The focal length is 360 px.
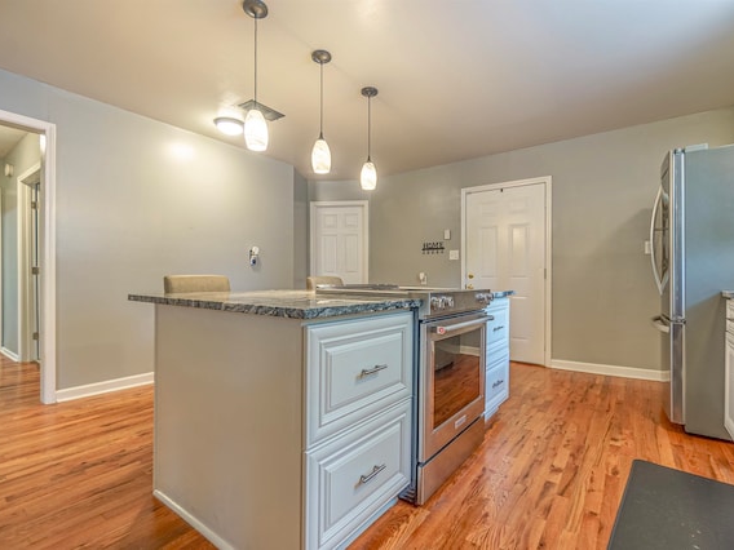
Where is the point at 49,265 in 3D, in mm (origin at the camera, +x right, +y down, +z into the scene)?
(-2352, -71, 2762)

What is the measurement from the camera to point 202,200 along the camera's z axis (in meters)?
3.71

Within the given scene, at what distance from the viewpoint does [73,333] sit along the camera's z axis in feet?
9.48

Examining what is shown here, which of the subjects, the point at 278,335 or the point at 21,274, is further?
the point at 21,274

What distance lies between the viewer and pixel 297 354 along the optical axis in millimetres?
1067

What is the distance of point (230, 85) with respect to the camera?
107 inches

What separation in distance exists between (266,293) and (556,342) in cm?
322

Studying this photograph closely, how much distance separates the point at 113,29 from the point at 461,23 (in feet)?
6.48

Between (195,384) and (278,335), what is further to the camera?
(195,384)

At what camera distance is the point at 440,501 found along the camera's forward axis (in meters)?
1.53

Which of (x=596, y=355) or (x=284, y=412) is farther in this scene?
(x=596, y=355)

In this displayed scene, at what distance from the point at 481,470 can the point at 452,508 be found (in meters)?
0.36

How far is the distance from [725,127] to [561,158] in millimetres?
1250

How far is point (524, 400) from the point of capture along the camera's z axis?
2776mm

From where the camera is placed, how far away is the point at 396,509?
1.48m

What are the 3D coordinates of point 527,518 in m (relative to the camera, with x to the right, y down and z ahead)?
(0.64, 0.97, 1.42)

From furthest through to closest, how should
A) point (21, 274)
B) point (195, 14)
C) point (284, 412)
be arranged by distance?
point (21, 274)
point (195, 14)
point (284, 412)

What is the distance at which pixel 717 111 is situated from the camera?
9.71 feet

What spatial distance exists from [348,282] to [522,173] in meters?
2.74

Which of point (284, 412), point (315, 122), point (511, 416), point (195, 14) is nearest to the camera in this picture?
point (284, 412)

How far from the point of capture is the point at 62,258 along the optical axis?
2.83 m

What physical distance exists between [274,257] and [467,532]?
3.69 metres

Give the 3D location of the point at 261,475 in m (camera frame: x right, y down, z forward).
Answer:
(-0.33, 0.64, 1.16)
